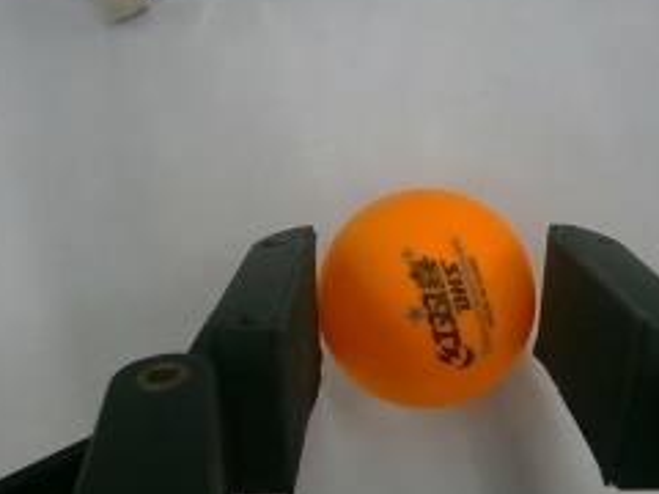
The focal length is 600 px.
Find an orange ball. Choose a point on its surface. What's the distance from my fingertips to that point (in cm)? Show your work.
Where the fingertips would meet: pixel (435, 333), depth ≈ 11.2 cm
Orange ball: pixel (426, 286), depth ≈ 9.3 cm
Forward = object depth - fingertip depth = 9.3 - 11.2 = -1.9 cm
Right of the fingertips ≈ -0.3 cm
Down from the fingertips ≈ -0.9 cm
Distance = √(forward² + right² + down²) = √((-1.9)² + (-0.3)² + (-0.9)²) = 2.1 cm
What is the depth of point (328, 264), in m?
0.10
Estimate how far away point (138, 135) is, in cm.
13.9
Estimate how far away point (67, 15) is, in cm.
14.4
